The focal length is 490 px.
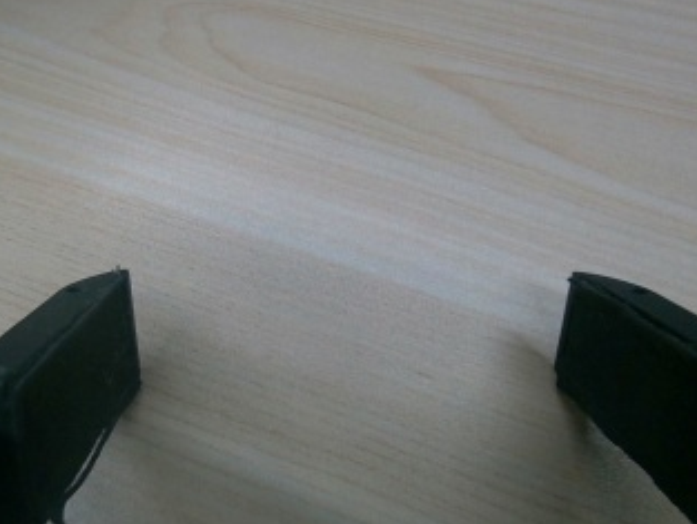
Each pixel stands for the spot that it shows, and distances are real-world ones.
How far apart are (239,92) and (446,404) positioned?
0.323 ft

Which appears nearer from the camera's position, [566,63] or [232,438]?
[232,438]

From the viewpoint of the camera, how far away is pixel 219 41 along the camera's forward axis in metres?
0.145

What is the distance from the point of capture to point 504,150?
0.430 ft

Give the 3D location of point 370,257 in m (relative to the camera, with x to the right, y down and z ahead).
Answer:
(0.005, -0.001, 0.112)

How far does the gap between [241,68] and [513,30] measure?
0.280 ft

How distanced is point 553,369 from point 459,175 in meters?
0.051

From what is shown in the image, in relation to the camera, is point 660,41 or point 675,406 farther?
point 660,41

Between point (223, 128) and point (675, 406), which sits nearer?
point (675, 406)

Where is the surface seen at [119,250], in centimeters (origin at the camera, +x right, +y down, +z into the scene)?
(-5.3, -0.3, 10.8)

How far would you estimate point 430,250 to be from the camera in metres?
0.115

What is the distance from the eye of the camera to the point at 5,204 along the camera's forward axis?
0.367ft

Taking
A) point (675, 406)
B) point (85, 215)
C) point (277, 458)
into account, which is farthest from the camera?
point (85, 215)

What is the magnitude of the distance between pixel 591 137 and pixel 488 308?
0.062 meters

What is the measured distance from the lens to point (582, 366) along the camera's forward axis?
0.278 feet

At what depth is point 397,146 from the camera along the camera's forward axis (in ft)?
0.424

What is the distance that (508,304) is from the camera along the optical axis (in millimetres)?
110

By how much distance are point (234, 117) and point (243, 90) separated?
0.011 meters

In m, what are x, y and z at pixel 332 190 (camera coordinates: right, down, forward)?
(-0.004, -0.018, 0.121)

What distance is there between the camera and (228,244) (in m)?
0.111

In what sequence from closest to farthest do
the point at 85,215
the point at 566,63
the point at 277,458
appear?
the point at 277,458 < the point at 85,215 < the point at 566,63

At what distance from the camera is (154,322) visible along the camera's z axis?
0.331 feet

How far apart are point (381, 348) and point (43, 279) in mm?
77
